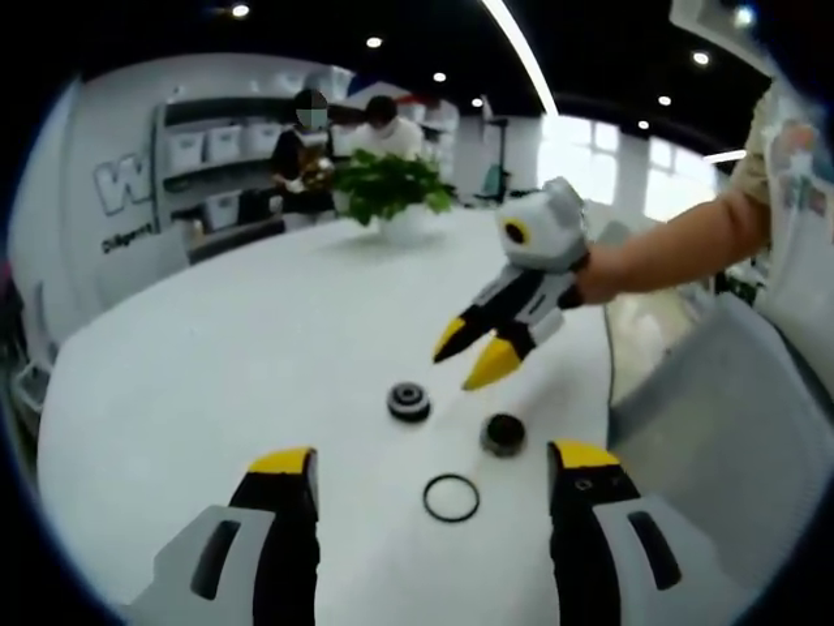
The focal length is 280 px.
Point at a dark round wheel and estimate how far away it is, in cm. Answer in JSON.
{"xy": [409, 404], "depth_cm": 25.2}
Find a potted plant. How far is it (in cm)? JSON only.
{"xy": [388, 188], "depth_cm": 69.9}
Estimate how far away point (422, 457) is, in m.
0.221
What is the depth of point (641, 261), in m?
0.217
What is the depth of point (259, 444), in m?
0.213
